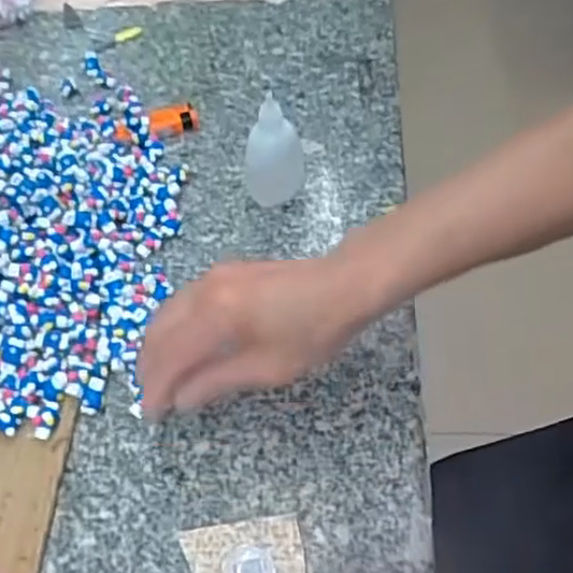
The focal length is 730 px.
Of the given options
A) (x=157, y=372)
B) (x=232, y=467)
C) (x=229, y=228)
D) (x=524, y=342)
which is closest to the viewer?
(x=157, y=372)

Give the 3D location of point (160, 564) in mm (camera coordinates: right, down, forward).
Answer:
(-67, 149, 380)

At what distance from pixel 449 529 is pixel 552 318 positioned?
230 mm

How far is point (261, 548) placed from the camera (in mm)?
375

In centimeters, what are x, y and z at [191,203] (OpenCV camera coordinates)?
(-7.2, -6.2, 54.5)

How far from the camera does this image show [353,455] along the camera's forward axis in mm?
415

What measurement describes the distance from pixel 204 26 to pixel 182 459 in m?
0.445

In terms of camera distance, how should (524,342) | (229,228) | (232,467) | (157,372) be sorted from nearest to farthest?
(157,372), (232,467), (229,228), (524,342)

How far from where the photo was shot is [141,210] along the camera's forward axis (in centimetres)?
53.1

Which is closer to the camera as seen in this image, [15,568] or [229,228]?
[15,568]

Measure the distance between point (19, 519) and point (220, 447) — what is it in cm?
11.9

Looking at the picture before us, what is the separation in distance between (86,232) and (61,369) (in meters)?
0.108

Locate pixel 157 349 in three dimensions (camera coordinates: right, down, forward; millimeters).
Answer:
(-65, 32, 359)

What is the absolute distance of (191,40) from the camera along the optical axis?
2.247 feet

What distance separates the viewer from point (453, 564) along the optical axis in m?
0.475

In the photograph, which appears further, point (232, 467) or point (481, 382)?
point (481, 382)

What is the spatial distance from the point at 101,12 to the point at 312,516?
0.557 metres

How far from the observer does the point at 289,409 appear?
434mm

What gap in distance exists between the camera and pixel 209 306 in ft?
1.181

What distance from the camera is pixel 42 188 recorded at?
1.646 ft

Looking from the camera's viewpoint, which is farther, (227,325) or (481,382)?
(481,382)

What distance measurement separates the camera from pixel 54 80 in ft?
2.168

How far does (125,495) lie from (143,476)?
0.047 feet
